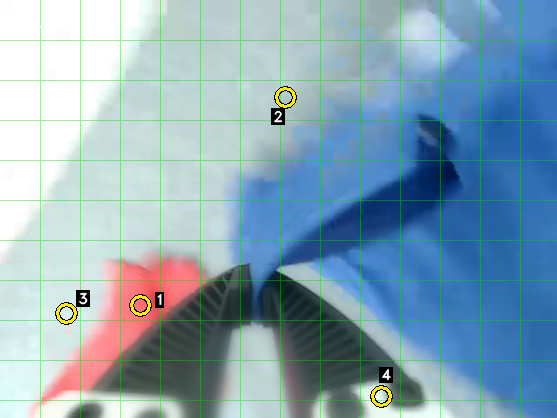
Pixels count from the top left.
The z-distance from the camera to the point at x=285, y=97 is 12.8 inches.
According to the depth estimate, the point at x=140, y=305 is 12.9 inches from the camera.
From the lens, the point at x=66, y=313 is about 16.2 inches away.
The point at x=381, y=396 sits 2.9 inches from the camera.
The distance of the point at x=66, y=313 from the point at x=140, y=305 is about 5.4 inches.
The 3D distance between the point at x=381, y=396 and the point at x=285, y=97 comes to 11.1 inches.
